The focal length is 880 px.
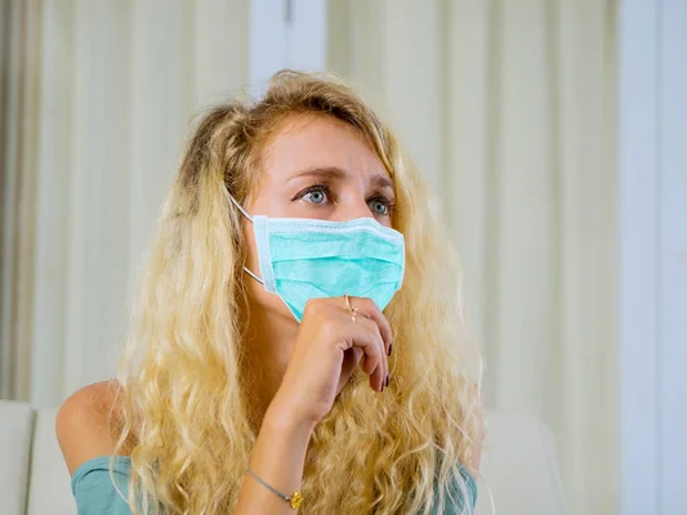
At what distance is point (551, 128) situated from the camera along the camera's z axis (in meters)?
2.56

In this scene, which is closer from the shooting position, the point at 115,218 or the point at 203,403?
the point at 203,403

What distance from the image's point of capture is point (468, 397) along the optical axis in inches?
61.1

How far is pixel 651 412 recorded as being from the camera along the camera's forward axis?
8.46ft

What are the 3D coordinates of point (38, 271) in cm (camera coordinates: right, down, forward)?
(-83, 4, 239)

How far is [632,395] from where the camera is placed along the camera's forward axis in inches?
101

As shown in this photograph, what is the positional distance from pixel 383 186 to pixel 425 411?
0.40 m

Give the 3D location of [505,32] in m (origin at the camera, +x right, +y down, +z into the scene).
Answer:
(0.48, -0.67, 2.58)

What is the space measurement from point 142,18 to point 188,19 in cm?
13

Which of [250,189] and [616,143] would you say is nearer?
[250,189]

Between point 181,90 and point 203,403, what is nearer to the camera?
point 203,403

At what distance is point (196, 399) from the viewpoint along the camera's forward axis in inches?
55.2

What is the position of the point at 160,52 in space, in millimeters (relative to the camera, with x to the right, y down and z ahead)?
(-513, -576, 2459)

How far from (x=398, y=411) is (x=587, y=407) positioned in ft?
3.91

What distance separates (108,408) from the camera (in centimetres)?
146

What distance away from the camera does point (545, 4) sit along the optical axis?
261 cm

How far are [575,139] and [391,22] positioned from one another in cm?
64

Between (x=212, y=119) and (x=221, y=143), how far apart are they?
0.30 ft

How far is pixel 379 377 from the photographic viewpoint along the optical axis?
127 centimetres

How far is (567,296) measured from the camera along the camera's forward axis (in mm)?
2534

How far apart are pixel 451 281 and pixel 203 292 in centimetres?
49
